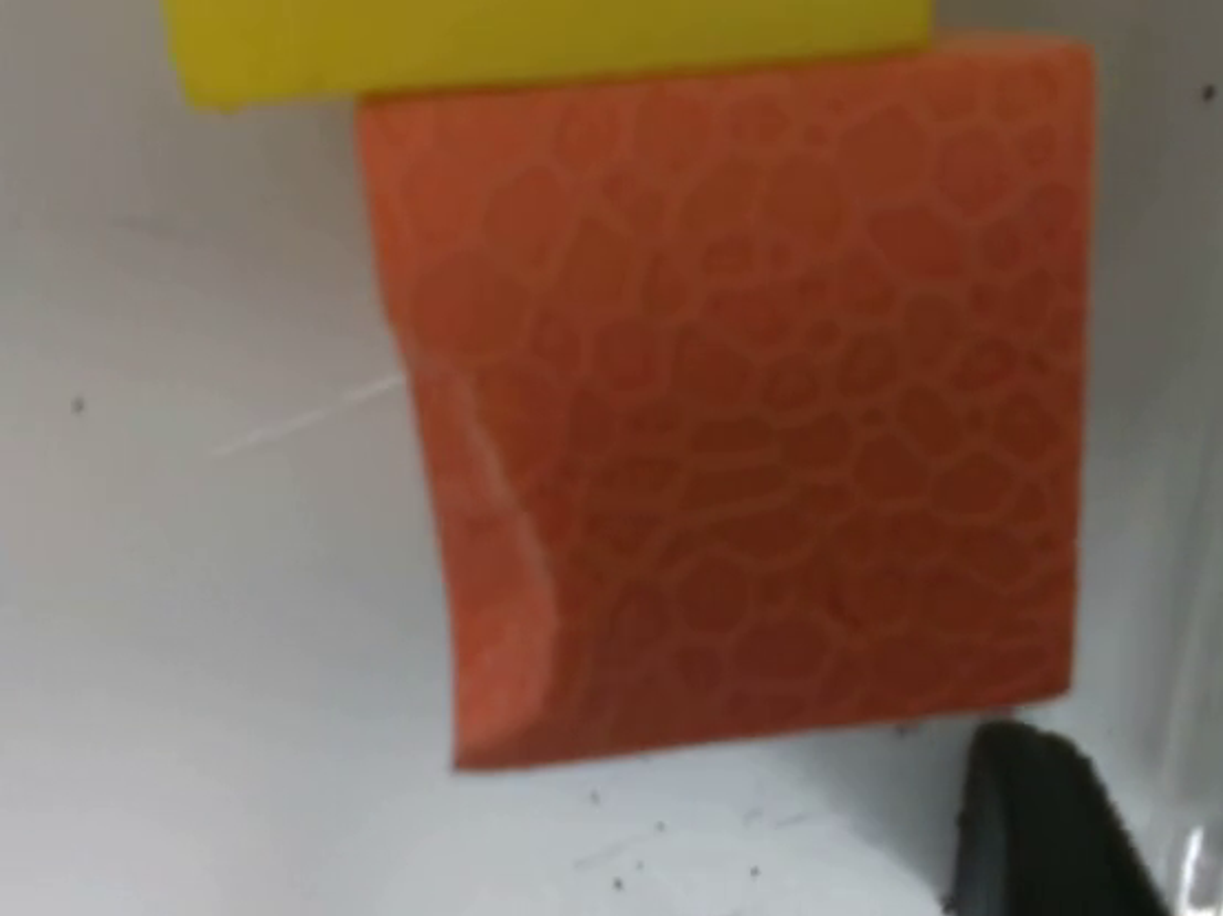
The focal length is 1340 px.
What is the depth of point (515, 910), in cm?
11.3
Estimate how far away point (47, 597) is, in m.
0.099
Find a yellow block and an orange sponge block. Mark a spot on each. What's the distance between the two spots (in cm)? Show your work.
Yellow block: pixel (552, 14), depth: about 6.8 cm
Orange sponge block: pixel (751, 389), depth: about 7.6 cm
Difference across the image: about 2.1 cm
Depth difference = 7.6 - 6.8 = 0.8 cm
Distance = sqrt(difference across the image^2 + depth difference^2) = sqrt(2.1^2 + 0.8^2) = 2.2 cm
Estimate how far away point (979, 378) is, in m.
0.077
